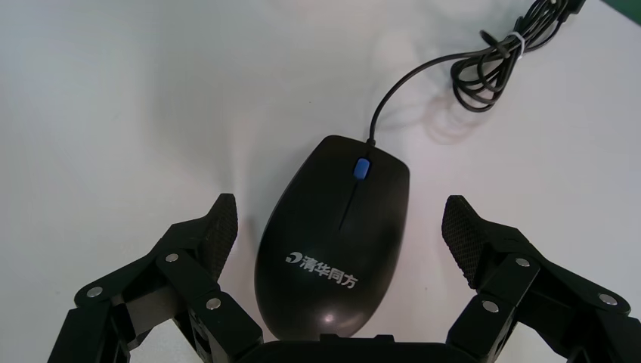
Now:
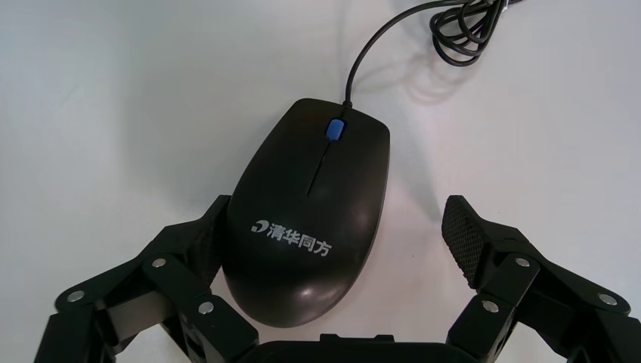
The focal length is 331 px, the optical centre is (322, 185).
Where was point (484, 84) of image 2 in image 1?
[497, 128]
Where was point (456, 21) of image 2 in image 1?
[474, 67]
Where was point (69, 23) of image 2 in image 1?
[120, 52]
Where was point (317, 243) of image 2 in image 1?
[344, 276]
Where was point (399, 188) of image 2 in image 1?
[415, 223]
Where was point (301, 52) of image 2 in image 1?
[329, 89]
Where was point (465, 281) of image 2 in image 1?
hidden
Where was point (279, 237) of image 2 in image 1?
[311, 269]
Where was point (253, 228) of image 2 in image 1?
[287, 259]
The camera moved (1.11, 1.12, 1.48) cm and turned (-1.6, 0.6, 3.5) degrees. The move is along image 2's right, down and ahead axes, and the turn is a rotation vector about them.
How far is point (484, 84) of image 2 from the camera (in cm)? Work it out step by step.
Match in image 1: (497, 128)
Lens distortion: small
With the camera's turn undone = (497, 128) rotated by (1.6, -0.6, -3.5) degrees = (489, 108)
Disparity in y = 108 - 84 = 24 px
Pixels from centre = 108 - 185 = -77 px
Depth = (focal length * move down - pixels from centre * move ahead) / disparity = (331 * 1.12 - (-77) * 1.48) / 24 = (370.72 - (-113.96)) / 24 = 484.68 / 24 = 20.2 cm
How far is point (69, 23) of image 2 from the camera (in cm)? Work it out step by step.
Match in image 1: (120, 52)
Lens distortion: small
With the camera's turn undone = (120, 52) rotated by (1.6, -0.6, -3.5) degrees = (105, 53)
Disparity in x = 105 - 69 = 36 px
Pixels from centre = 105 - 322 = -217 px
Depth = (focal length * move right - pixels from centre * move ahead) / disparity = (331 * 1.11 - (-217) * 1.48) / 36 = (367.41 - (-321.16)) / 36 = 688.57 / 36 = 19.1 cm
